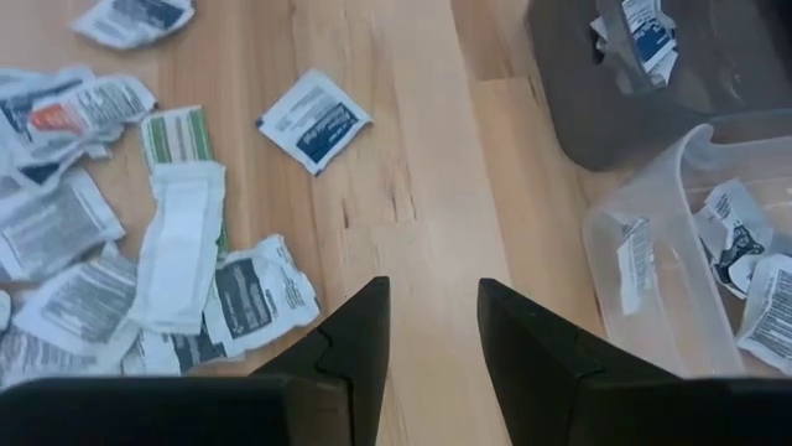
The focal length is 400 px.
How much up-down offset separates the small white packet at 314,122 from the TCP's approach line in the tool frame? (in m) A rough figure will do. Use signs: + is up.
0.03
What direction, left or right, puts the gripper in line with the small white packet at 314,122?
left
How far must you still advance to be level with the small white packet at 314,122? (in m) A rough figure will do.
0.13
